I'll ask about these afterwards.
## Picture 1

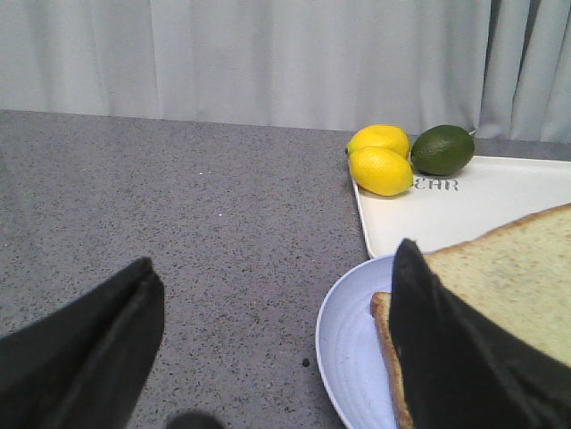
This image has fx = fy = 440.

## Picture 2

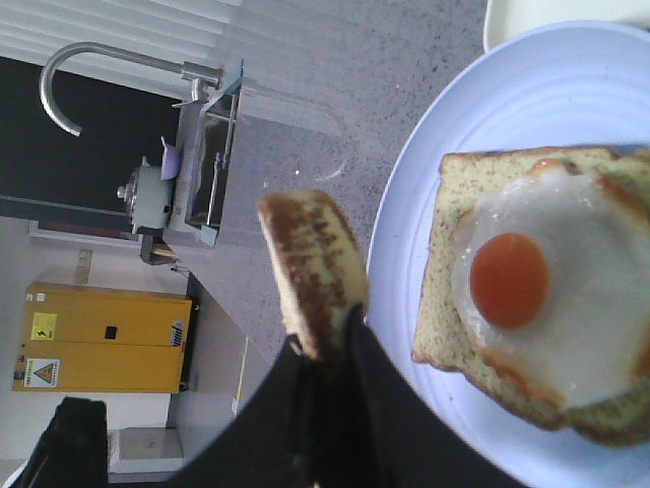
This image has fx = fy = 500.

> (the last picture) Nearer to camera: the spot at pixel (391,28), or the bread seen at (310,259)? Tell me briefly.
The bread seen at (310,259) is nearer.
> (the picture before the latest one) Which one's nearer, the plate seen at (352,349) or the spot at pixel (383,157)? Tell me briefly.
It looks like the plate seen at (352,349) is nearer.
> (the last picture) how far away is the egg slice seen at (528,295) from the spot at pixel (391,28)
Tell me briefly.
roughly 250 millimetres
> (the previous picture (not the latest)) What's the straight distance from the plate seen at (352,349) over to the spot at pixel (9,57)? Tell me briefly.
That's roughly 664 millimetres.
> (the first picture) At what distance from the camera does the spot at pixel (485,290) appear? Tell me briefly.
The camera is 323 millimetres from the spot at pixel (485,290).
